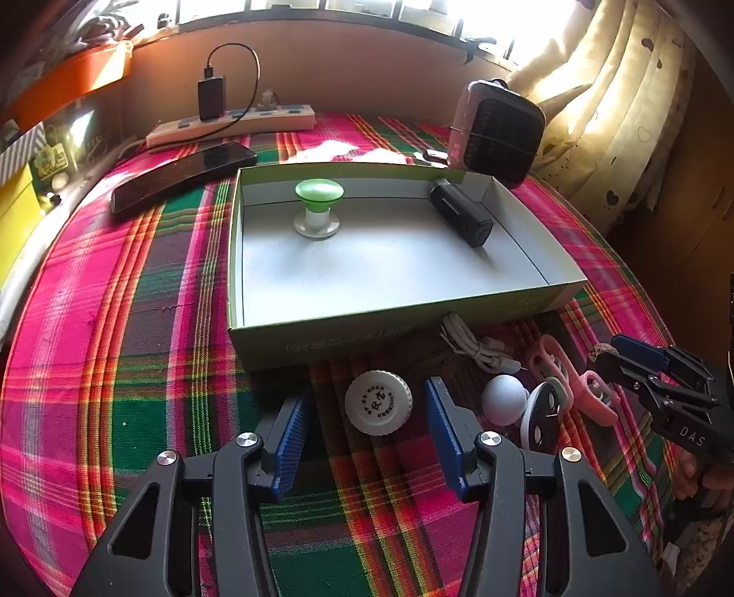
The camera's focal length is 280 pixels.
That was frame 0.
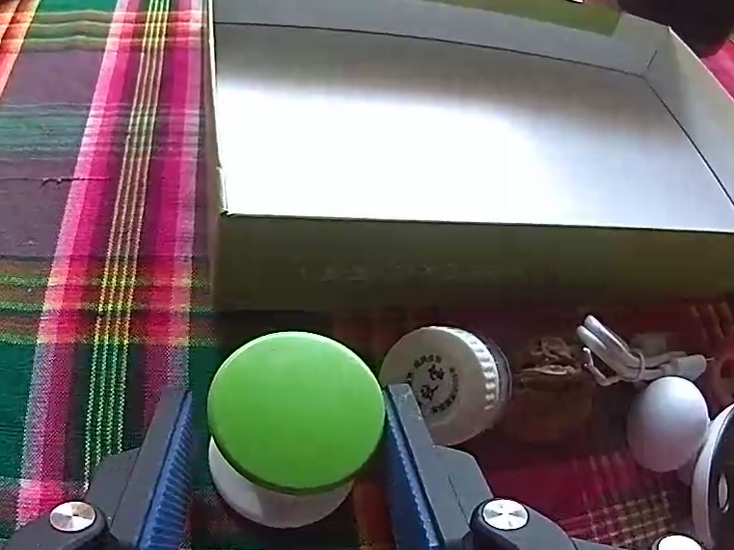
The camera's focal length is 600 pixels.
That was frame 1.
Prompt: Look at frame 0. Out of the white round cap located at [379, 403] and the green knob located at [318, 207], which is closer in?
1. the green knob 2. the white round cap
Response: 2

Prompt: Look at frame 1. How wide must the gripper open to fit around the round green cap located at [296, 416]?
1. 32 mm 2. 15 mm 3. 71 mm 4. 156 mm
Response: 1

